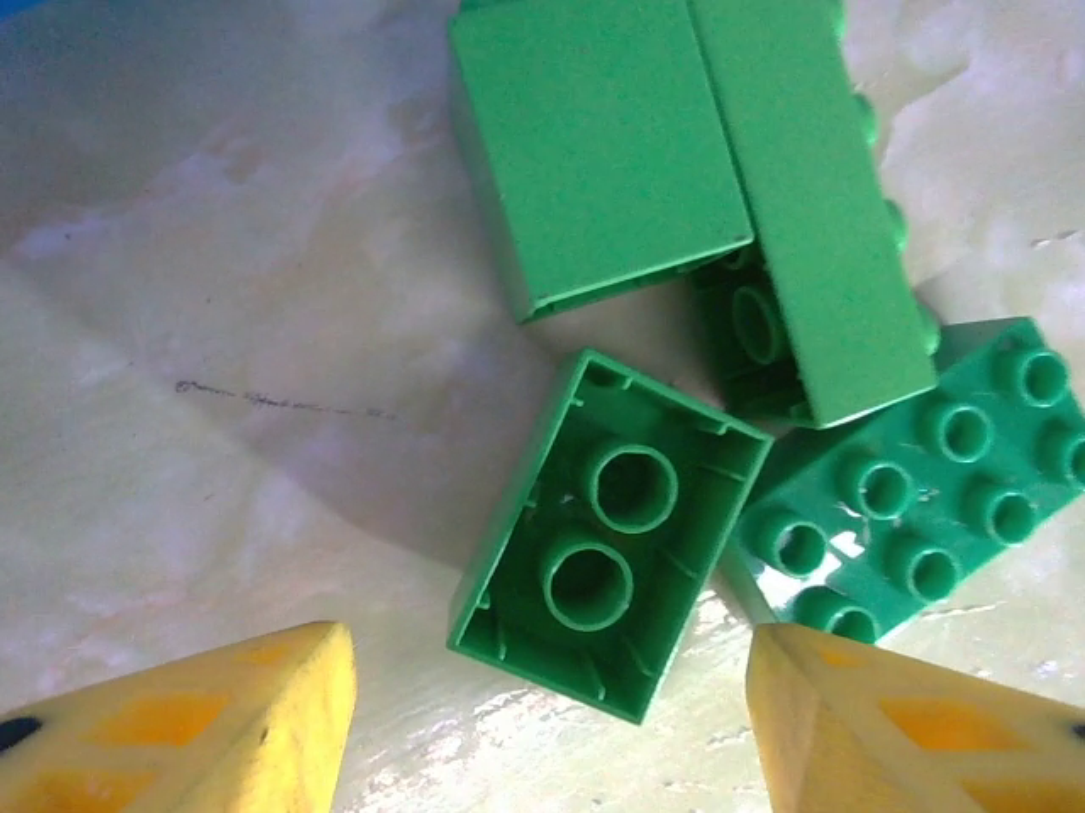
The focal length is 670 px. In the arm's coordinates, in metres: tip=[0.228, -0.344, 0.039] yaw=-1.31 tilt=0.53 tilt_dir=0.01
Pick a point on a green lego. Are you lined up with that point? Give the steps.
Green lego: at (616, 517)
Where the gripper would land: (545, 604)
Error right in the image ~ 0.010 m
Error up in the image ~ 0.014 m
Image right, in the arm's axes = (cos(yaw), sin(yaw)) = (cos(-1.31), sin(-1.31)) = (0.258, -0.966)
Image up, in the arm's axes = (-sin(yaw), cos(yaw)) = (0.966, 0.258)
Move = error right * image right + error up * image up = 0.010 * (0.258, -0.966) + 0.014 * (0.966, 0.258) = (0.016, -0.006) m
New position = tip + move = (0.228, -0.344) + (0.016, -0.006) = (0.244, -0.350) m
Length of the move = sqrt(0.016**2 + (-0.006)**2) = 0.017 m
Lined up (within 0.02 m)? 0.017 < 0.02, so yes
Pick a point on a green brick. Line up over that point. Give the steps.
Green brick: at (585, 117)
Where the gripper would land: (545, 604)
Error right in the image ~ 0.003 m
Error up in the image ~ 0.068 m
Image right, in the arm's axes = (cos(yaw), sin(yaw)) = (cos(-1.31), sin(-1.31)) = (0.258, -0.966)
Image up, in the arm's axes = (-sin(yaw), cos(yaw)) = (0.966, 0.258)
Move = error right * image right + error up * image up = 0.003 * (0.258, -0.966) + 0.068 * (0.966, 0.258) = (0.066, 0.015) m
New position = tip + move = (0.228, -0.344) + (0.066, 0.015) = (0.294, -0.329) m
Length of the move = sqrt(0.066**2 + 0.015**2) = 0.068 m
Lined up before the move (within 0.02 m)? 0.068 >= 0.02, so no
